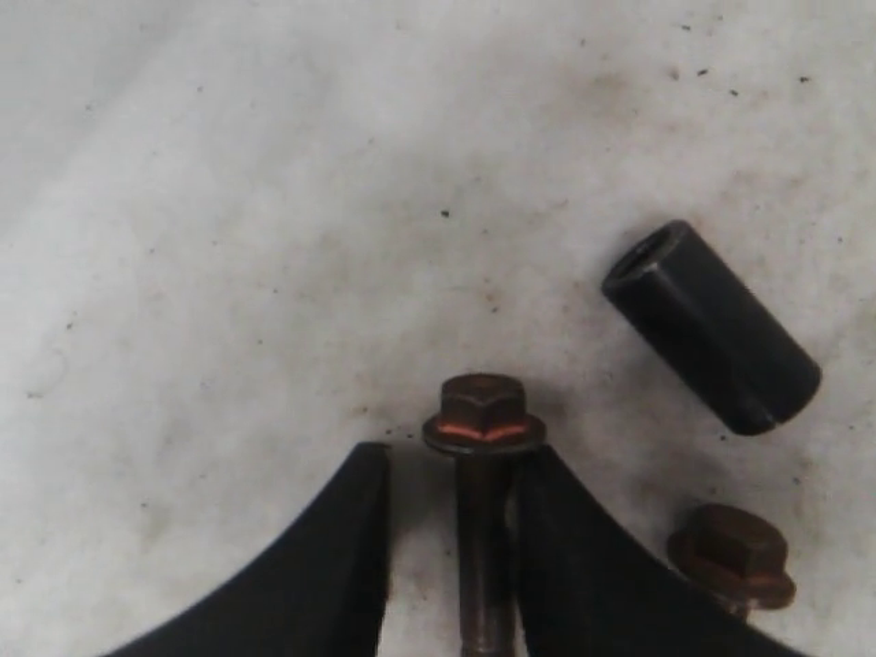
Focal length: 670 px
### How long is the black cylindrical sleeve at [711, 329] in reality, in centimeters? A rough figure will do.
Approx. 4 cm

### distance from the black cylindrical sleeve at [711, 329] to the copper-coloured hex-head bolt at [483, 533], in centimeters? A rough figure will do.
Approx. 5 cm

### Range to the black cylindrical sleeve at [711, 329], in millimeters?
Approx. 107 mm

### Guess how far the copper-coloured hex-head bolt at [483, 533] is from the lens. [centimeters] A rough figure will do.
Approx. 11 cm

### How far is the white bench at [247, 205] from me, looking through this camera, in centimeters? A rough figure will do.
Approx. 12 cm

